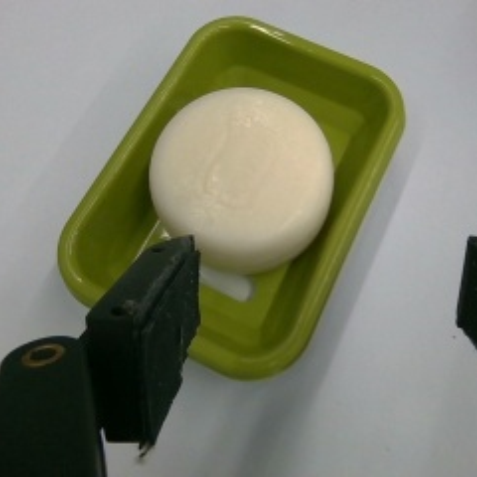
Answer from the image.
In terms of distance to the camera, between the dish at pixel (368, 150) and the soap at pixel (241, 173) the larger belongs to the dish.
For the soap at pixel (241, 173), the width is 0.06m.
